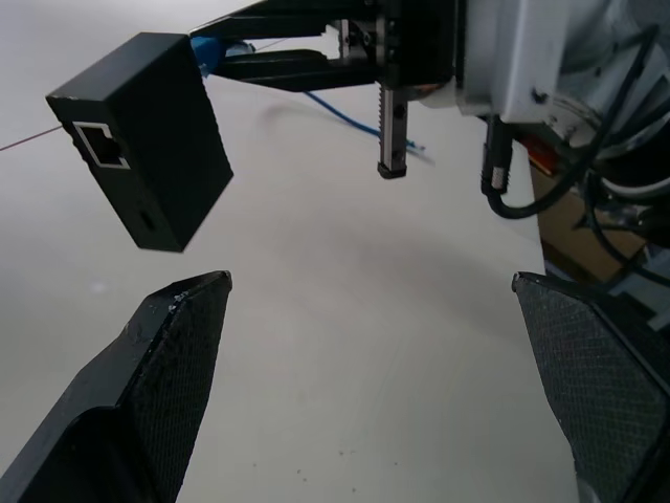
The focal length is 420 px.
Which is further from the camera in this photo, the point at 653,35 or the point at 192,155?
the point at 653,35

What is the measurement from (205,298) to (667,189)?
27.9 cm

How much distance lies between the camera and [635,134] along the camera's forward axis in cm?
22.3

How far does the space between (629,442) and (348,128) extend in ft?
1.38

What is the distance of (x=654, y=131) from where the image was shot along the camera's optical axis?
0.729 ft

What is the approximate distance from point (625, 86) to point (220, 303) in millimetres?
216

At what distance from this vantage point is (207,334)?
0.283 feet

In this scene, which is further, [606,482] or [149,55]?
[149,55]

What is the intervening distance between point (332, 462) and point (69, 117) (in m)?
0.17

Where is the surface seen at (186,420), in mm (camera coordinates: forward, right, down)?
(74, -27, 30)

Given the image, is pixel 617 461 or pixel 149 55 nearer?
pixel 617 461

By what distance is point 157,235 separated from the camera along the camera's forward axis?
0.13 meters

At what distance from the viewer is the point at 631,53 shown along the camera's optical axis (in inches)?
7.48

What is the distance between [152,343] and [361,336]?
0.19m

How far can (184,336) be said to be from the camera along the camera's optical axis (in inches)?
2.91

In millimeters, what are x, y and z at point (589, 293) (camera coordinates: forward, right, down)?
(77, 48, 8)

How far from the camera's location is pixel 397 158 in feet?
0.58

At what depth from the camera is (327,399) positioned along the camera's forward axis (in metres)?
0.21

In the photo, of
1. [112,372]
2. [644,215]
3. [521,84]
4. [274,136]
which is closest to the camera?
[112,372]

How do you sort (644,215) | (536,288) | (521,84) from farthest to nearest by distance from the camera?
(644,215) → (521,84) → (536,288)

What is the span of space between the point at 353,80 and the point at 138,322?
13.2 cm

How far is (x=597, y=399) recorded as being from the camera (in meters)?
0.07

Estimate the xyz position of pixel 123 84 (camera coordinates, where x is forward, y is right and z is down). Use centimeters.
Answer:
(10.3, -5.3, -4.2)
